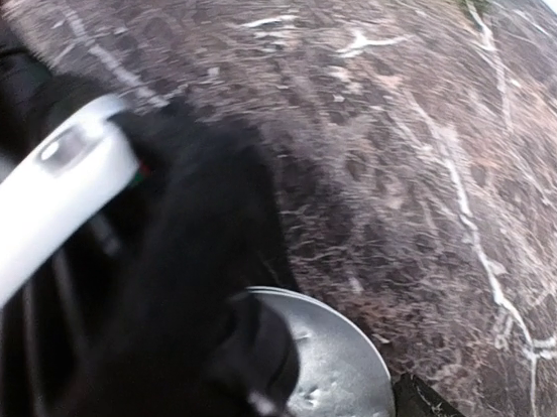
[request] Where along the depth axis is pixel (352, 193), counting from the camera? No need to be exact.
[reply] Around 18 centimetres
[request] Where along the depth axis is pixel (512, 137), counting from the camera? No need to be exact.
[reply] Around 21 centimetres
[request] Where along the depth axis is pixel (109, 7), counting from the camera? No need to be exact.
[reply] Around 24 centimetres
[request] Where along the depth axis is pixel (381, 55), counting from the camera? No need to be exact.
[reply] Around 23 centimetres
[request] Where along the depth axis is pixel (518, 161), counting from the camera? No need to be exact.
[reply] Around 20 centimetres
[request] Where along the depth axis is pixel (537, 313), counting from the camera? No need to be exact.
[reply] Around 16 centimetres
